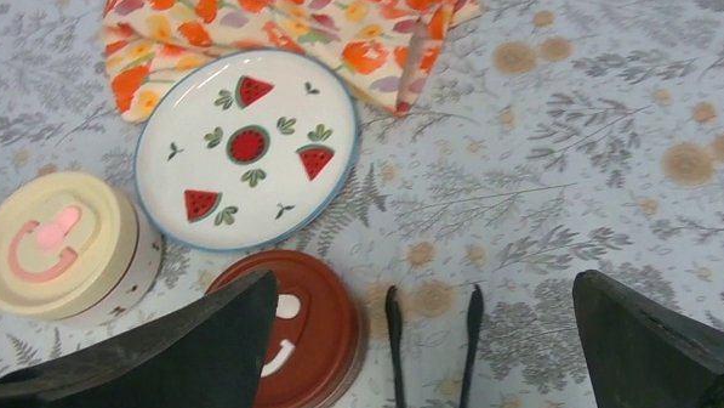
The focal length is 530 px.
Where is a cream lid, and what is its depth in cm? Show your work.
Position in the image: (56, 248)
Endpoints: (13, 312), (101, 180)
Size in pixels = sqrt((101 - 13)**2 + (312 - 180)**2) = 159 px
Actual size ~ 11.3 cm
Distance from the camera = focal length * actual size / size in pixels = 530 * 11.3 / 159 = 37.7 cm
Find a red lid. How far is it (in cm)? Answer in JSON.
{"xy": [317, 345], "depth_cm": 34.6}
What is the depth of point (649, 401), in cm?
10.0
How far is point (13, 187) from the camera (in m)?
0.496
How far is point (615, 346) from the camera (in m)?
0.117
